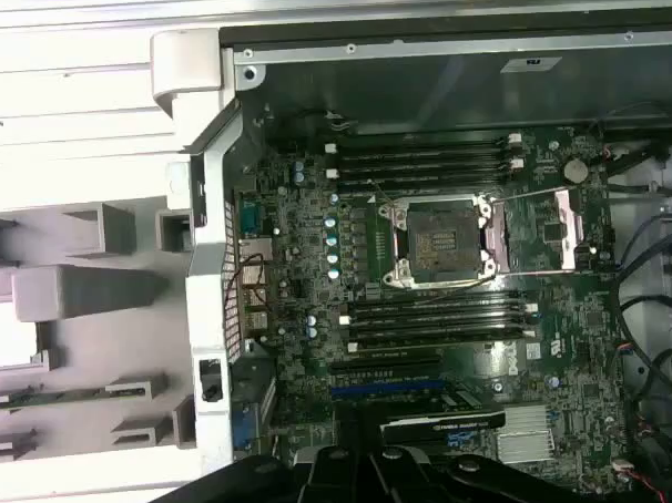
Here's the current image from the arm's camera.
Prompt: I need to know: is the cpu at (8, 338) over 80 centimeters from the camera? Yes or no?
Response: no

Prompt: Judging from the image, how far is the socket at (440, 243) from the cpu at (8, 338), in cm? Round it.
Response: 36 centimeters

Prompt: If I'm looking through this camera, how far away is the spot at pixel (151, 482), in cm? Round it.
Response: 36 centimeters

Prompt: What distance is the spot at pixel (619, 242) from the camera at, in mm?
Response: 383 millimeters

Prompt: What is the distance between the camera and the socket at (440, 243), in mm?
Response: 361 millimeters

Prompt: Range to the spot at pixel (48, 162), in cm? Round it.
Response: 37 centimeters

